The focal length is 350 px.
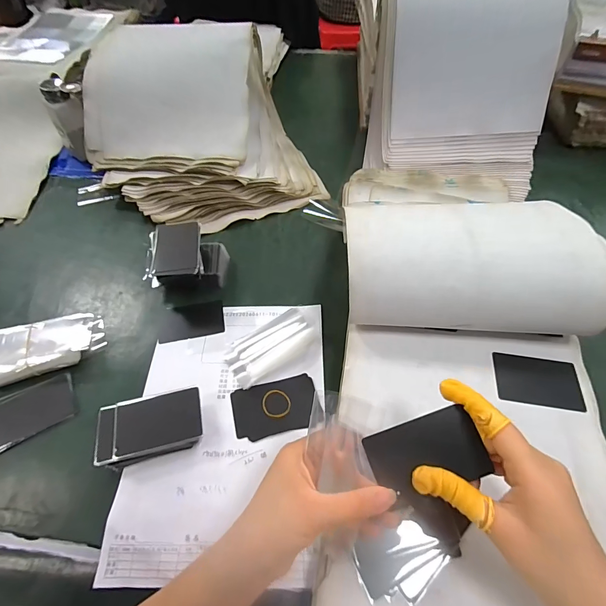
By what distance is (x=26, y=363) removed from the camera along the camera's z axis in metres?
0.403

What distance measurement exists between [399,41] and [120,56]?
0.456m

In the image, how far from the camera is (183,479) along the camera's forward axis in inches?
13.94

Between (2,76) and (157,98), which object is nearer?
(157,98)

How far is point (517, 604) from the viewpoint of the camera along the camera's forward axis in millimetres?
259

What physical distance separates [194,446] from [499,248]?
37.6 cm

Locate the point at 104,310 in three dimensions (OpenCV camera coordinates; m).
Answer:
(-0.269, 0.010, 0.469)

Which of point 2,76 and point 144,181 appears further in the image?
point 2,76

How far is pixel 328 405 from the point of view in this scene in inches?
15.47

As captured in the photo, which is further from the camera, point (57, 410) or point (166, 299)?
point (166, 299)

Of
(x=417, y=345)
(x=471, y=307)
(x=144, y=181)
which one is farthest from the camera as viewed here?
(x=144, y=181)

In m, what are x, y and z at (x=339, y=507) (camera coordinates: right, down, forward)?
(0.025, 0.144, 0.244)

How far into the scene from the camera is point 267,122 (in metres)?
0.650

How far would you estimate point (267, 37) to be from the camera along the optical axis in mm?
870

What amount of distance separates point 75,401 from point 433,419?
386 millimetres

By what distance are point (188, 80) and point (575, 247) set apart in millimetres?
614

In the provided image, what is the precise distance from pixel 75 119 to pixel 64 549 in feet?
2.159

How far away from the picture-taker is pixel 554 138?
2.208 ft

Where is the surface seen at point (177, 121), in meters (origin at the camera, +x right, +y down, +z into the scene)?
(-0.214, -0.309, 0.591)

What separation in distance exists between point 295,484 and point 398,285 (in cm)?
20.7

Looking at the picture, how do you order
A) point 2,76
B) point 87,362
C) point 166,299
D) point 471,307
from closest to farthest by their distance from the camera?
1. point 471,307
2. point 87,362
3. point 166,299
4. point 2,76

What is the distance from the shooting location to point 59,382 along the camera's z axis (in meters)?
0.409

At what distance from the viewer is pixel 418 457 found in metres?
0.263
